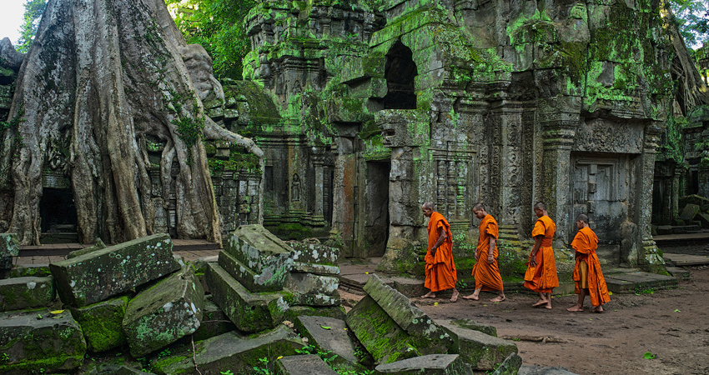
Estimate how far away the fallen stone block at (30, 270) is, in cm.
505.1
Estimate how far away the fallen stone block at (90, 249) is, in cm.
517.6
